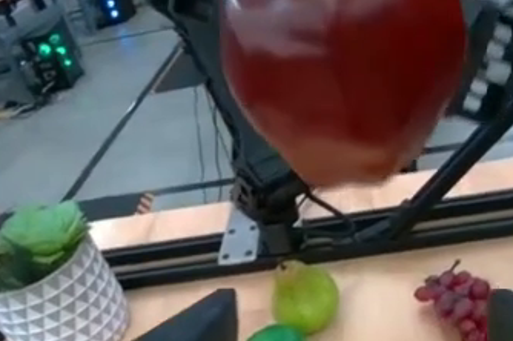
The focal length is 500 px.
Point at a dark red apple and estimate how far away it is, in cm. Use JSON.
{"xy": [343, 25], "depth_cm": 12.8}
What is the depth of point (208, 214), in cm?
76.0
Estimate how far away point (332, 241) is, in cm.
62.9
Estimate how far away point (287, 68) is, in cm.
13.6
